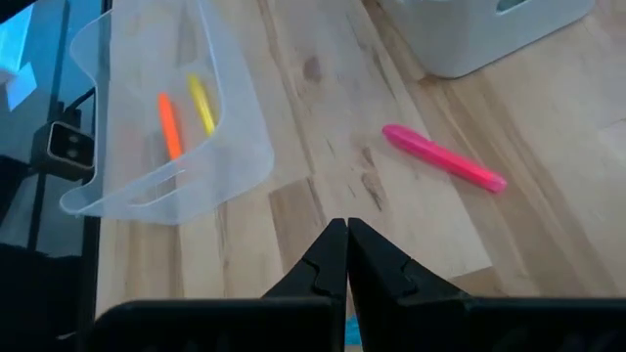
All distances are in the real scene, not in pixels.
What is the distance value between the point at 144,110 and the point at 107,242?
147 mm

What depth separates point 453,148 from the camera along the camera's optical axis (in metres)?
0.221

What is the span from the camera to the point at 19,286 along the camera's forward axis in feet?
1.053

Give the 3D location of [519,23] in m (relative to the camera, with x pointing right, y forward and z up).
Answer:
(0.130, 0.201, 0.098)

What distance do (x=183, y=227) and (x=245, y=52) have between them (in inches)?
7.39

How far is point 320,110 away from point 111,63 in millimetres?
233

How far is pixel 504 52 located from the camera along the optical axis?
0.225m

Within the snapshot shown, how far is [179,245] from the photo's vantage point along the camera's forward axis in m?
0.272

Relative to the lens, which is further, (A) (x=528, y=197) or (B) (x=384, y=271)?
(A) (x=528, y=197)

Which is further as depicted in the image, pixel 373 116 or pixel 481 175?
pixel 373 116

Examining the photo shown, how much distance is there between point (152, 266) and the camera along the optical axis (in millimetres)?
274

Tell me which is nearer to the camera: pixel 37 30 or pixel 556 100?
pixel 556 100

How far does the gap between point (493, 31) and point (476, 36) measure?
1.1 centimetres

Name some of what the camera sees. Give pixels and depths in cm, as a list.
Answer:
- pink marker [445, 158]: 21.2 cm

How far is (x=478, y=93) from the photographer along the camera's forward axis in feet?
0.750

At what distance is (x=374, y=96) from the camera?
25.8 cm

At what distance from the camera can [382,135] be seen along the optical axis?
24.3 centimetres

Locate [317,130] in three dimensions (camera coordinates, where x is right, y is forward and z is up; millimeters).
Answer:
(0, 265, 39)
